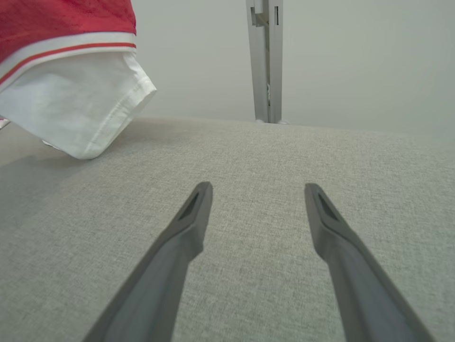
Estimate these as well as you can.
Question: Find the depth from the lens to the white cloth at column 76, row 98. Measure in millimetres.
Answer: 240mm.

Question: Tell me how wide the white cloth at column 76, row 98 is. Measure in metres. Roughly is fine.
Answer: 0.13m.

